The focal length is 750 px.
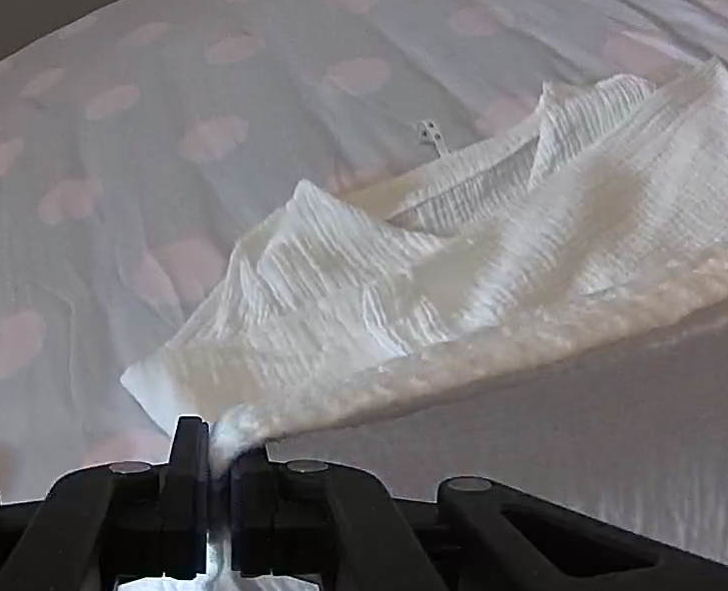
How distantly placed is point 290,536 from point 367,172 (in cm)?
50.4

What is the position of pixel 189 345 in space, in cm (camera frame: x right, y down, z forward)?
(-11.5, 3.4, 48.1)

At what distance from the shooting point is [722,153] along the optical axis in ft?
1.605

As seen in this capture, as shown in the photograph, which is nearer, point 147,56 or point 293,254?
point 293,254

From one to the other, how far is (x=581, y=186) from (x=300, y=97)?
0.315 metres

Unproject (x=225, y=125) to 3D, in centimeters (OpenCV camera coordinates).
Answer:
(-13.1, -16.4, 69.2)

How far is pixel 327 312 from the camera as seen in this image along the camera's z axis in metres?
0.482

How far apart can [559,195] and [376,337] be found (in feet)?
0.528

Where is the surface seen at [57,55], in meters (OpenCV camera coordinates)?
(-0.429, -0.343, 0.952)

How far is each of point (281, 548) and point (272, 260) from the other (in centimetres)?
41.4

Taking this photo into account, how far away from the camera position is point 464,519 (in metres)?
0.094

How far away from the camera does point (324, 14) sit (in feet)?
2.685

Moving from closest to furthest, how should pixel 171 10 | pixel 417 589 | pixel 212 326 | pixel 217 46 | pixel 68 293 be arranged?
pixel 417 589 → pixel 212 326 → pixel 68 293 → pixel 217 46 → pixel 171 10

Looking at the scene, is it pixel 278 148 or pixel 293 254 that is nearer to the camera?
pixel 293 254

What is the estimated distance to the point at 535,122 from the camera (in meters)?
0.549

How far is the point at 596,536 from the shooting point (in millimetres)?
89

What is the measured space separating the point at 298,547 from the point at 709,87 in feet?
1.830

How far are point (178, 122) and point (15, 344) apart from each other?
294 millimetres

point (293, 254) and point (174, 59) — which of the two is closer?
point (293, 254)

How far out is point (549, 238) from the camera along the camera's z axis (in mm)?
459

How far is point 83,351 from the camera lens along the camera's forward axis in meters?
0.519

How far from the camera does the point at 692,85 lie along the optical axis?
540 mm

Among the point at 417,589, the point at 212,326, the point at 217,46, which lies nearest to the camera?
the point at 417,589
